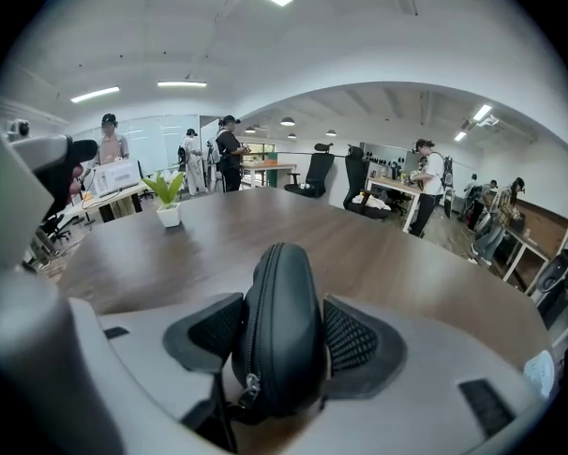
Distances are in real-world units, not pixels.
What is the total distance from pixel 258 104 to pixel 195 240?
4199 millimetres

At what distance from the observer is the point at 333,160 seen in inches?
74.06

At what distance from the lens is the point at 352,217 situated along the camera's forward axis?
418mm

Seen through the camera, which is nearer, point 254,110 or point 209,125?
point 209,125

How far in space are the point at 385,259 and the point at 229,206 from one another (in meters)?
0.455

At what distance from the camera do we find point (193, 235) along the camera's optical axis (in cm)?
28.9

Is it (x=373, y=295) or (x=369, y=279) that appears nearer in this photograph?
(x=373, y=295)

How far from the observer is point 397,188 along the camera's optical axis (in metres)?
1.612

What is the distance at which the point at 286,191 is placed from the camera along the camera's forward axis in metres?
0.646

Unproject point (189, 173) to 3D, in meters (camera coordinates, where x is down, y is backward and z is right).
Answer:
(-1.395, -3.110, -2.435)

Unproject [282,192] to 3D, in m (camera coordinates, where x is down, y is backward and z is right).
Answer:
(-0.160, -0.635, -0.007)

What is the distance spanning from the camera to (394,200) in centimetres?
307.5

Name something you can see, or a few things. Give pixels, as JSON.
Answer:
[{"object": "case", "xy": [279, 308]}]

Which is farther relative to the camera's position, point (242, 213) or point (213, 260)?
point (242, 213)

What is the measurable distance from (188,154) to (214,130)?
35.27 inches

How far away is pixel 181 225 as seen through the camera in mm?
325

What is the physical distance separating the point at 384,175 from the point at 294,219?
2.959 metres

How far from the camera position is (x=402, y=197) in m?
2.842
